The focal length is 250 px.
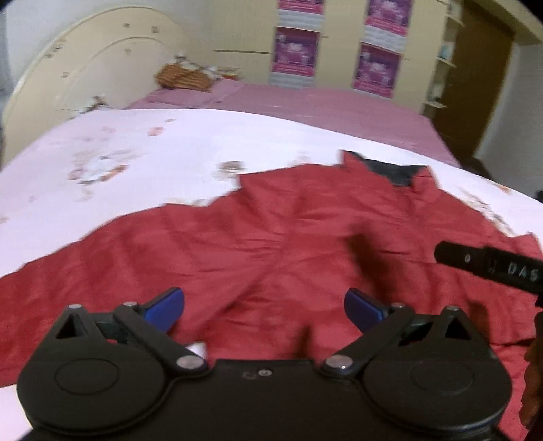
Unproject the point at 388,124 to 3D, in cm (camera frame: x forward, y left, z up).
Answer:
(125.4, -70.3, 61.0)

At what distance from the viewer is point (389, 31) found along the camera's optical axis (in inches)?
56.37

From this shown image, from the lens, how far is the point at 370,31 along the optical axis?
148.8 cm

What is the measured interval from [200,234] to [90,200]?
193 millimetres

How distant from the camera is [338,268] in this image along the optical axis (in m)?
0.228

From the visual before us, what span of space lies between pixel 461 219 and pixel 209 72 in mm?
1756

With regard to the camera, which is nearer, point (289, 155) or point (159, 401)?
point (159, 401)

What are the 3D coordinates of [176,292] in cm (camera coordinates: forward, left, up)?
(12.5, 4.7, -3.3)

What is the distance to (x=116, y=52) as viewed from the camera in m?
0.852

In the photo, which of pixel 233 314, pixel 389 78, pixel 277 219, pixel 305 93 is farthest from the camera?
pixel 389 78

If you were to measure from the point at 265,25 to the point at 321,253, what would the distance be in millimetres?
2261

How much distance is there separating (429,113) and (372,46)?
3.699ft

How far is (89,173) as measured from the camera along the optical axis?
0.327m

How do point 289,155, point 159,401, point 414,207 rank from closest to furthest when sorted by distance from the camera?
point 159,401, point 414,207, point 289,155

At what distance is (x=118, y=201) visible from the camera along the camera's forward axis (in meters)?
0.291

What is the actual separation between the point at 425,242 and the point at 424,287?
70 mm

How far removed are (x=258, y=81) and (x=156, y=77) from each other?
107.2 cm

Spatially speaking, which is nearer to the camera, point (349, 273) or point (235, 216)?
point (349, 273)

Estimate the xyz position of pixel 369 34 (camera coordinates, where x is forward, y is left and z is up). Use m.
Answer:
(1.513, -0.858, 1.640)

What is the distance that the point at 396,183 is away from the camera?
35.0cm

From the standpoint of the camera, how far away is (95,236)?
0.222 metres

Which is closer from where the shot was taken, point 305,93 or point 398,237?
point 398,237

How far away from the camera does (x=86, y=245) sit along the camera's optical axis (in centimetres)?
21.6
